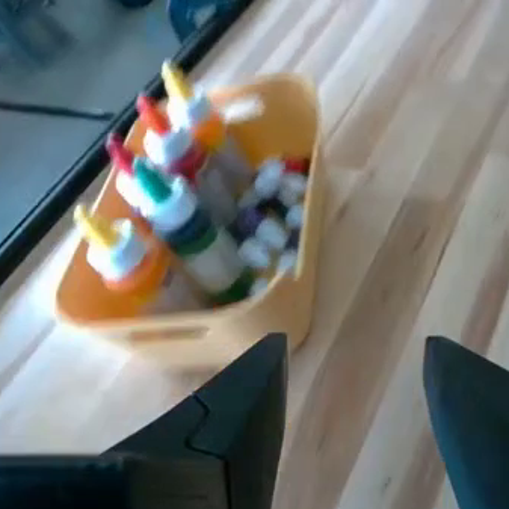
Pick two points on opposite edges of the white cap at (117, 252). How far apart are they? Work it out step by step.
Actual span: about 3.0 cm
Edges: (97, 271), (137, 234)
Apparent span = sqrt((137 - 97)^2 + (271 - 234)^2) = 54 px
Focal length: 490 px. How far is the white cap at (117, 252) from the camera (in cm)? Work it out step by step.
Depth = focal length * actual span / apparent span = 490 * 3.0 / 54 = 27.2 cm
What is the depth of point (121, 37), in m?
2.99
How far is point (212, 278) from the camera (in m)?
0.31
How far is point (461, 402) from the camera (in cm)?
8.6
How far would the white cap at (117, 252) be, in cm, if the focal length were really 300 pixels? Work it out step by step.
Depth = focal length * actual span / apparent span = 300 * 3.0 / 54 = 16.7 cm
